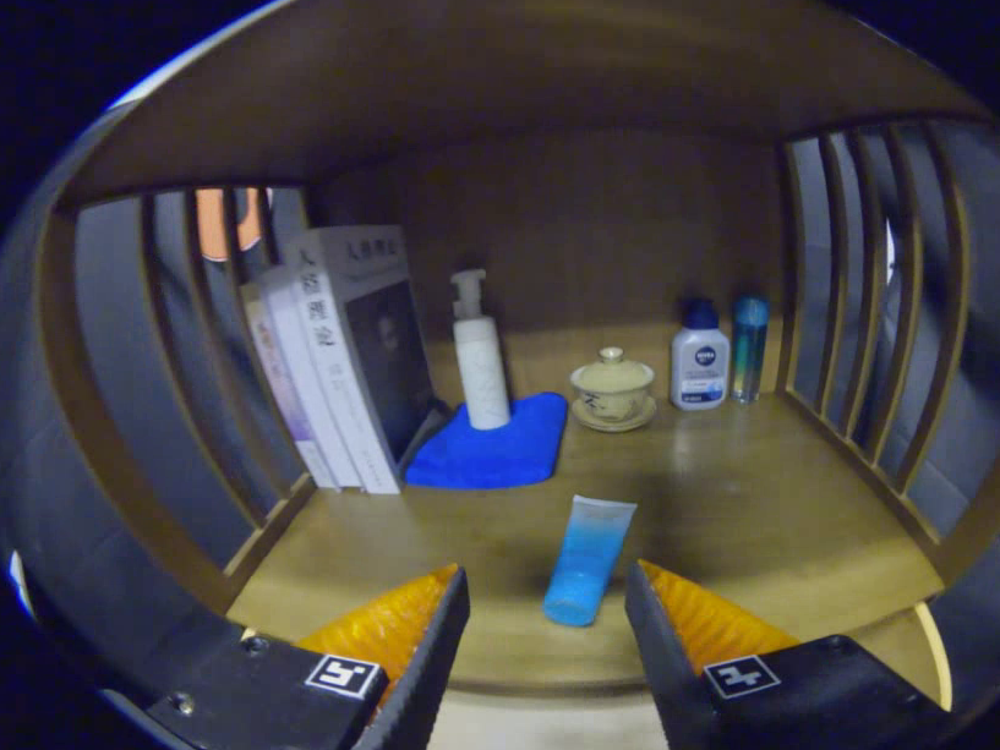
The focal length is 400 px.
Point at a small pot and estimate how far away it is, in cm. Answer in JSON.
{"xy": [612, 408], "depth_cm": 36.9}
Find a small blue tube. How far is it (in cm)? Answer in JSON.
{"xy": [579, 567], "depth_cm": 19.6}
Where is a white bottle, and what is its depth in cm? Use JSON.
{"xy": [699, 346], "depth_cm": 36.6}
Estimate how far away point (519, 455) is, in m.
0.334
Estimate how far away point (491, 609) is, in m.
0.202
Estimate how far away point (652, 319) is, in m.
0.393
